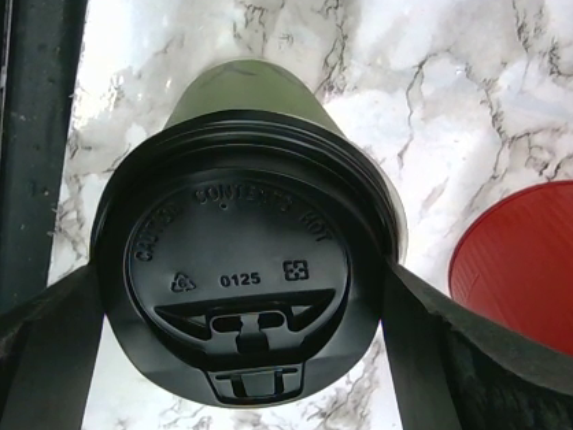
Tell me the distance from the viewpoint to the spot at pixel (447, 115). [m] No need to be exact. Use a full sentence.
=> The spot at pixel (447, 115) lies at roughly 0.25m from the camera.
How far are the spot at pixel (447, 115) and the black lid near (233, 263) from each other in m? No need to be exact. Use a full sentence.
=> From the spot at pixel (447, 115) to the black lid near (233, 263) it is 0.16m.
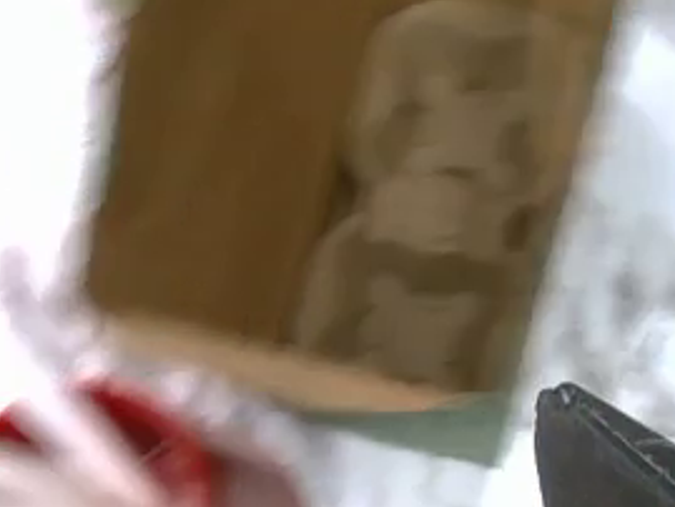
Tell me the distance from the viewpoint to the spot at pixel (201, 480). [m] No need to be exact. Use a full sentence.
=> The spot at pixel (201, 480) lies at roughly 0.35m from the camera.
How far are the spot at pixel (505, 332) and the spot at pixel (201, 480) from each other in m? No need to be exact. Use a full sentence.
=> From the spot at pixel (505, 332) to the spot at pixel (201, 480) it is 0.17m.
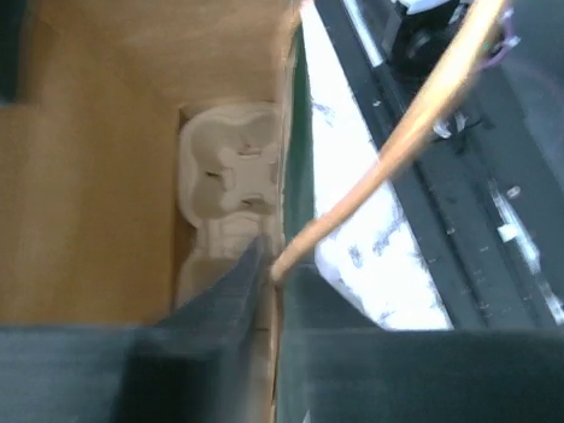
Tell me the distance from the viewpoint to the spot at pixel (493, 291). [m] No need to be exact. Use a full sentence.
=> The spot at pixel (493, 291) lies at roughly 0.46m from the camera.
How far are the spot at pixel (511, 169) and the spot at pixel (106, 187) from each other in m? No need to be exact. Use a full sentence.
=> From the spot at pixel (511, 169) to the spot at pixel (106, 187) it is 0.41m.
